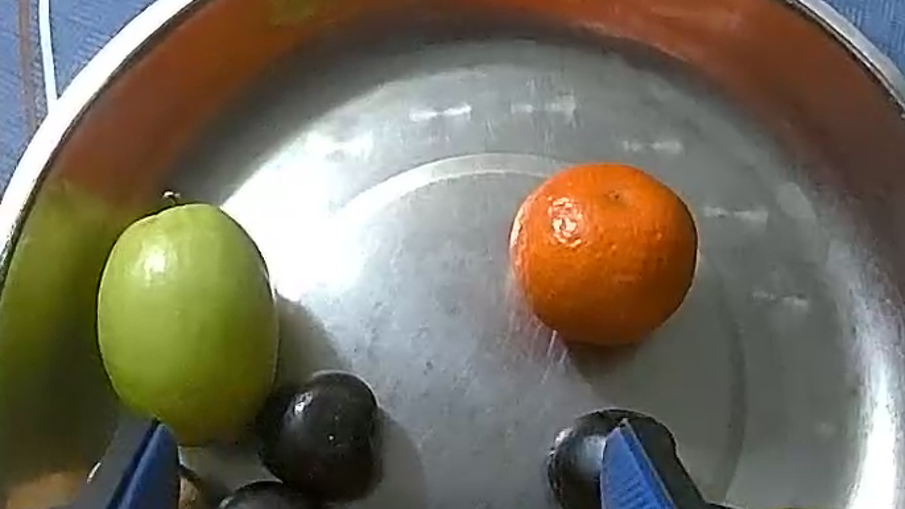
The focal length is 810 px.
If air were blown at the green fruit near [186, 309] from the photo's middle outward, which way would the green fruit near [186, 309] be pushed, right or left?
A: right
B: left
B
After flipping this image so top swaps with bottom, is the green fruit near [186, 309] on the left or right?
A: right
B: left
B
